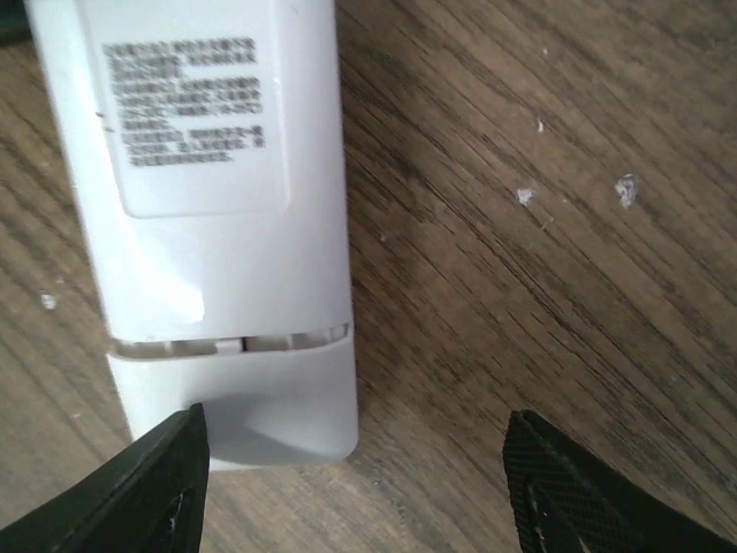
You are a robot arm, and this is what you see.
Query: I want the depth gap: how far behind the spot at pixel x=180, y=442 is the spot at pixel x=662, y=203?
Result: 2.5 centimeters
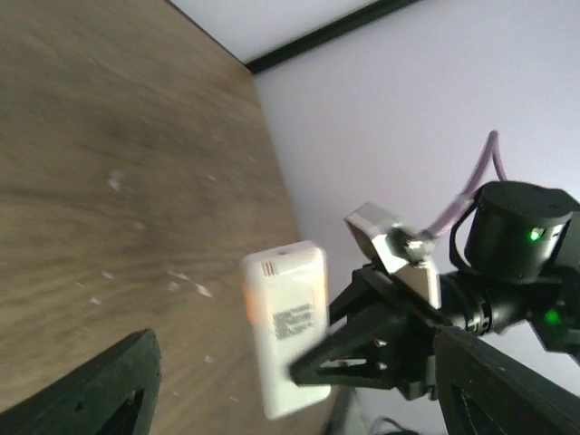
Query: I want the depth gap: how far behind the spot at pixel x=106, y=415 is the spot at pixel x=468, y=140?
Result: 65.0 centimeters
